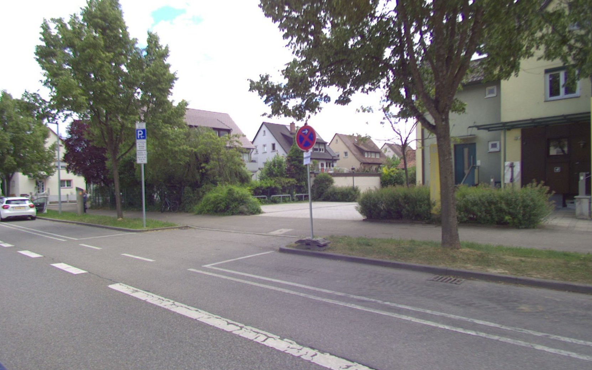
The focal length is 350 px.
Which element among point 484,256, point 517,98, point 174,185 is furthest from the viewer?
point 174,185

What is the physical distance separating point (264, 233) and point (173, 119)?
9.13 m

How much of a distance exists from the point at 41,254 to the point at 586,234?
13.2 m

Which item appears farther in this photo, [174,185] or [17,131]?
[17,131]

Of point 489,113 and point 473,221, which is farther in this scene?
point 489,113

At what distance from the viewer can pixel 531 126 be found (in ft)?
53.7

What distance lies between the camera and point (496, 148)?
18.5 meters

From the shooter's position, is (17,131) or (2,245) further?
(17,131)

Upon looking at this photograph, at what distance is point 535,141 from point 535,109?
1.37 metres

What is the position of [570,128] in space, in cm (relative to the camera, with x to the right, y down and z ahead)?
(1131, -227, 1543)

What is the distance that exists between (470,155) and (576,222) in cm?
917

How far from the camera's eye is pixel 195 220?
53.7 feet

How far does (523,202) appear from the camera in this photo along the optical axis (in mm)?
10006

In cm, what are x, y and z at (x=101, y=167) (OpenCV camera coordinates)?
(-1468, -129, 2598)

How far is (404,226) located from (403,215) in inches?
44.8

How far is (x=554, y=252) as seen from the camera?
7077 mm

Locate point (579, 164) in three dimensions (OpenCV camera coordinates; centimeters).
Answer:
(1151, -80, 1524)

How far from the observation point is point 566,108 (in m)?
15.6

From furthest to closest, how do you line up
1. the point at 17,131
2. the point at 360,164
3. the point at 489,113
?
1. the point at 360,164
2. the point at 17,131
3. the point at 489,113

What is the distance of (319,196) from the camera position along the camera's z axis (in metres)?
28.3

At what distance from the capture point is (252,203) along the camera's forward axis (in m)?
17.4

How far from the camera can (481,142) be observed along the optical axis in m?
18.8

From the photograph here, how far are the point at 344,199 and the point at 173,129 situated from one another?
13193 mm
